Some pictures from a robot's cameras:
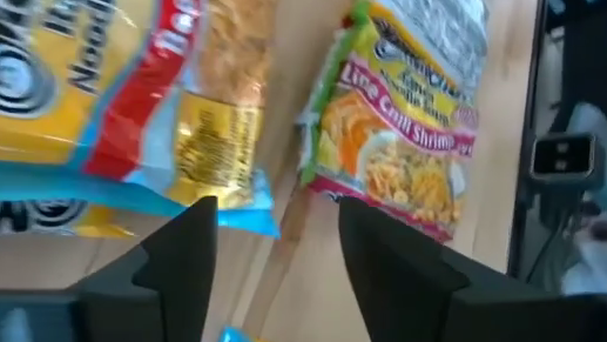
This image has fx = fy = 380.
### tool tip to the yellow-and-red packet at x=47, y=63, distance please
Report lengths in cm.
~8.0cm

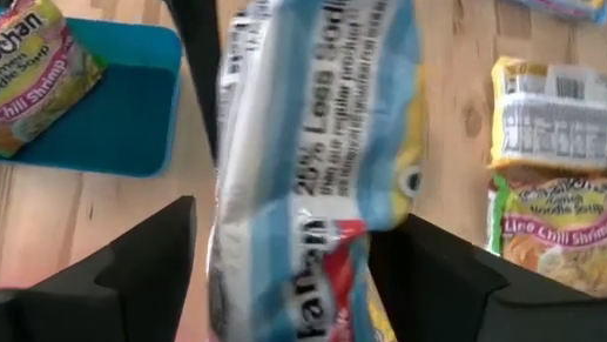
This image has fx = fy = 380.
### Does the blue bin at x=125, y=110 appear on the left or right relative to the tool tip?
left

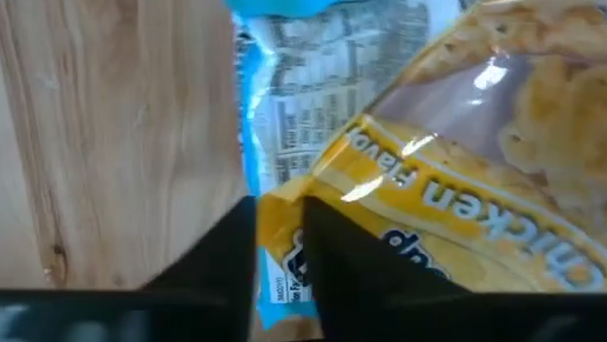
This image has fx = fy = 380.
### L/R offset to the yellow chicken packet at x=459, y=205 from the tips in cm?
4.5cm to the right

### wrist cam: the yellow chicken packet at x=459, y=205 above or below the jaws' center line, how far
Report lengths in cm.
0.8cm up

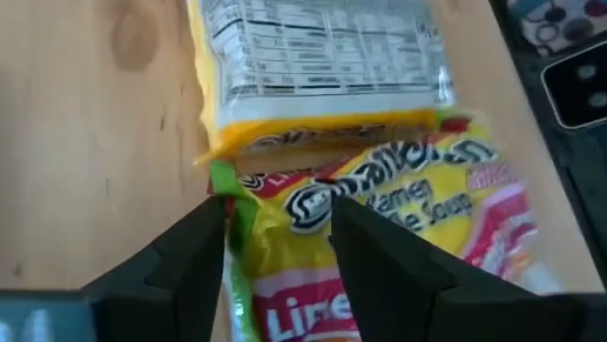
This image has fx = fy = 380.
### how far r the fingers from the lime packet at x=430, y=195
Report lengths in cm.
~5.6cm

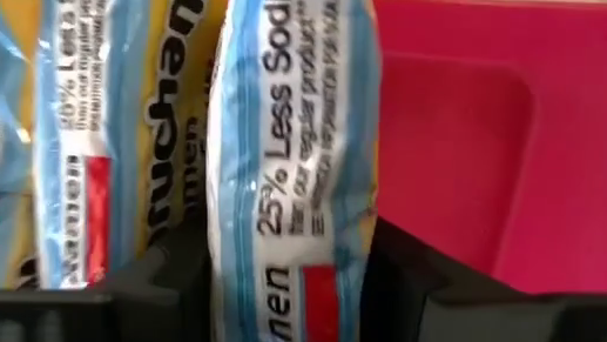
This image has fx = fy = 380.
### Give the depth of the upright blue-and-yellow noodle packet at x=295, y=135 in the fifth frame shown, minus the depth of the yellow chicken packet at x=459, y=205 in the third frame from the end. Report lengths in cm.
-3.9cm

